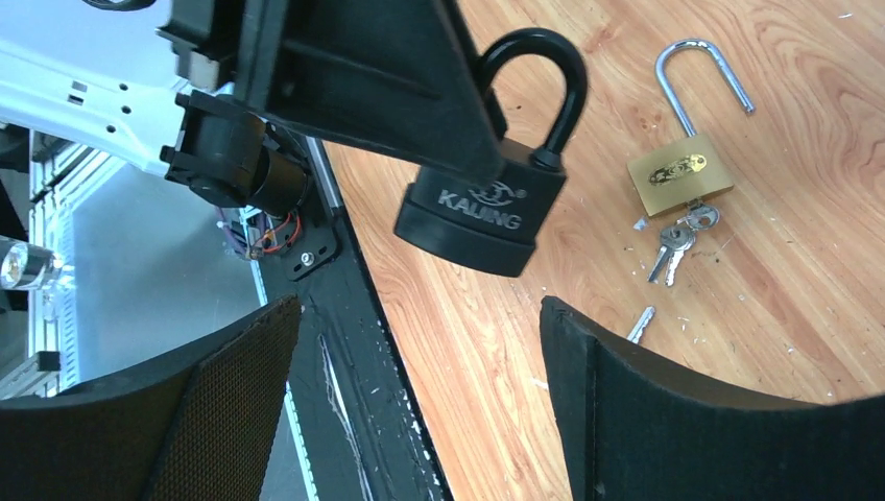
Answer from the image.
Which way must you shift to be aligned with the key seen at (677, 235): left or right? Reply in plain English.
To center on the key seen at (677, 235), the arm must translate right.
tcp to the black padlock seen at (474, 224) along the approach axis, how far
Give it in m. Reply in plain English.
Depth-wise, along the approach, the black padlock seen at (474, 224) lies in front of the fingers by 0.034 m.
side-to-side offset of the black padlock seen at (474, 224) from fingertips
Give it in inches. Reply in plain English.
Measured sideways from the fingers, the position of the black padlock seen at (474, 224) is 0.8 in right.
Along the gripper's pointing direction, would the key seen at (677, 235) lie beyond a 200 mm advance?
no
